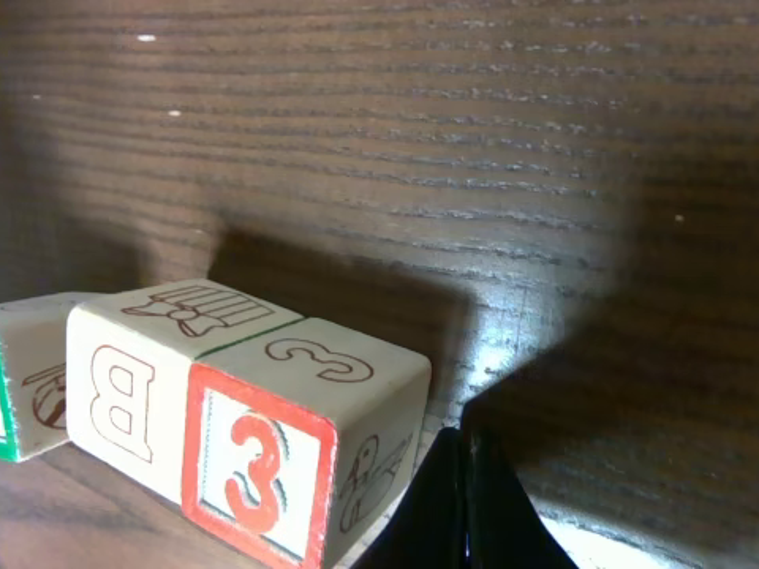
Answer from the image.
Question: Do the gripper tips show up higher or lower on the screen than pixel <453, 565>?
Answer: Higher

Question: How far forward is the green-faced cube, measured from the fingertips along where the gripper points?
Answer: 1.6 cm

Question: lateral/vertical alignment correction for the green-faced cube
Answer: Left: 8.9 cm, then up: 2.0 cm

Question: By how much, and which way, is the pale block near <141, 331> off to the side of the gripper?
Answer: Left: 5.2 cm

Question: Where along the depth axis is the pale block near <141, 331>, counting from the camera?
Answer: 8.4 cm

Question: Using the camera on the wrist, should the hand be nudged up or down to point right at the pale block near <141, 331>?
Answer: Up

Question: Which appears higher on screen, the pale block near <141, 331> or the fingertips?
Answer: The pale block near <141, 331>

